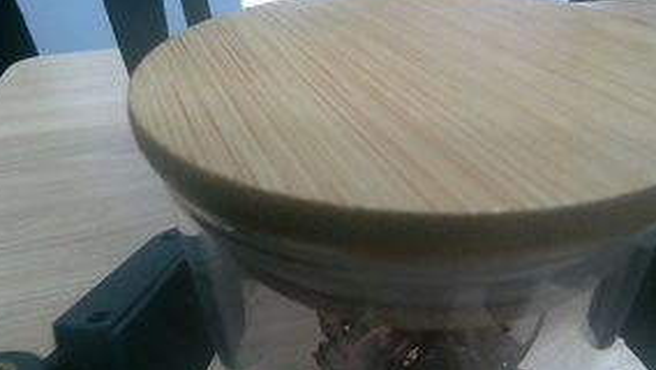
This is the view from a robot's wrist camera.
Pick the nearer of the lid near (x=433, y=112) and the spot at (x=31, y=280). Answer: The lid near (x=433, y=112)
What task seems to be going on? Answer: Gripping a jar
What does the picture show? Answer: A close-up of a clear jar with a round wooden lid and dark brown dried pieces inside, held between black gripper fingers above a light wood surface.
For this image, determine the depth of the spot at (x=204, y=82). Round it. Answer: About 7 cm
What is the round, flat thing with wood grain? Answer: It is the wooden lid of a clear jar.
